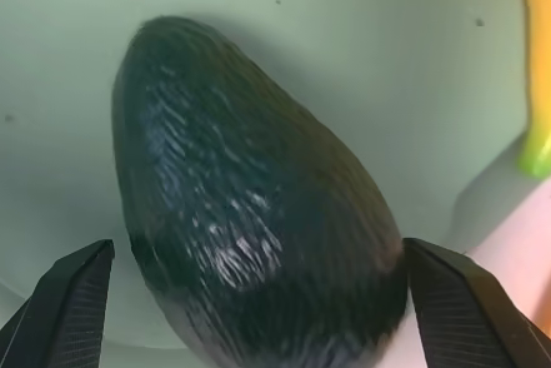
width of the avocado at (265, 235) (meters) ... 0.054
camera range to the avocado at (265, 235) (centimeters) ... 9.5
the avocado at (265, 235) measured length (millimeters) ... 82
